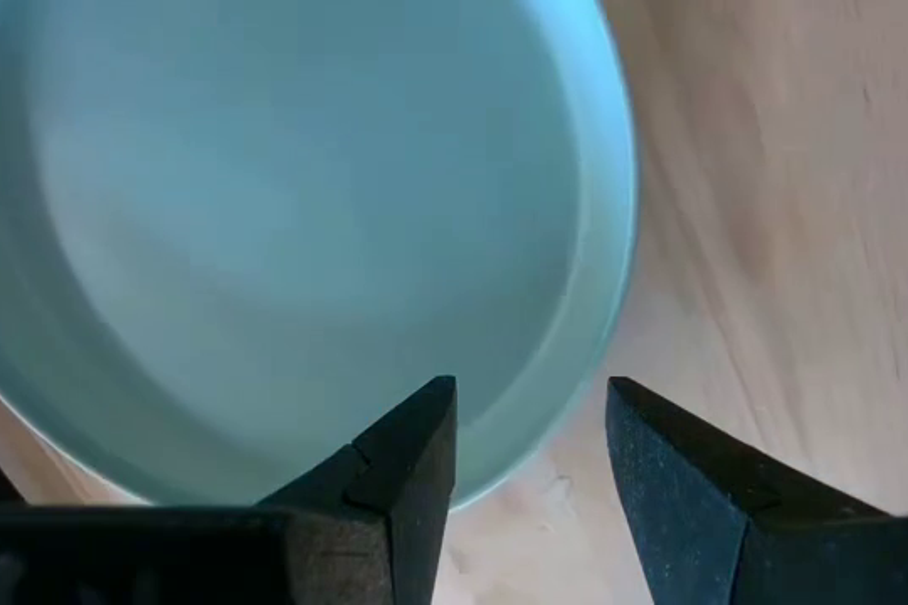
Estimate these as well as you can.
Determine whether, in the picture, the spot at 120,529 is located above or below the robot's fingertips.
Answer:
below
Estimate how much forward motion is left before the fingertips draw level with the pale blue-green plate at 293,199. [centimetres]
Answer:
4.8
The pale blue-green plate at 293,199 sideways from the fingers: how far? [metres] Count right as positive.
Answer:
-0.062
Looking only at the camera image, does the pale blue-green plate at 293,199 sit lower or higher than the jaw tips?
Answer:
higher
